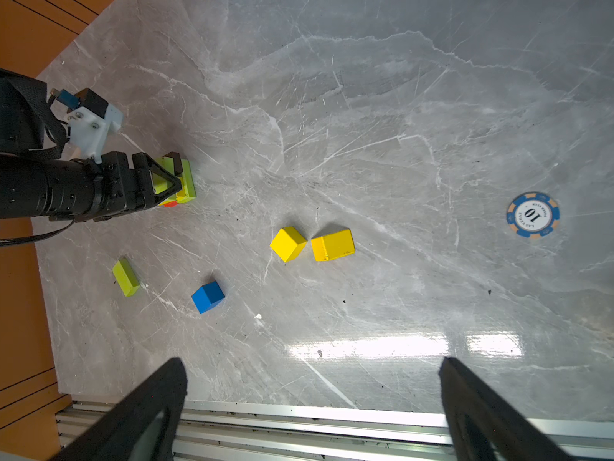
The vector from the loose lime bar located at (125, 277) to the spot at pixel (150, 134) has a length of 25.1 centimetres.
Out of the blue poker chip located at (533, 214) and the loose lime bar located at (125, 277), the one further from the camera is the loose lime bar.
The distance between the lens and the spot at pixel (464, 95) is 26.0 centimetres.
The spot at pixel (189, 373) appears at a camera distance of 45.6 centimetres.
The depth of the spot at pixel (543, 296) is 24.4 centimetres.
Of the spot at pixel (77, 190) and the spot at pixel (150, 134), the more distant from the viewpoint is the spot at pixel (150, 134).
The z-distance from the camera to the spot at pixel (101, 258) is 54.4 centimetres.
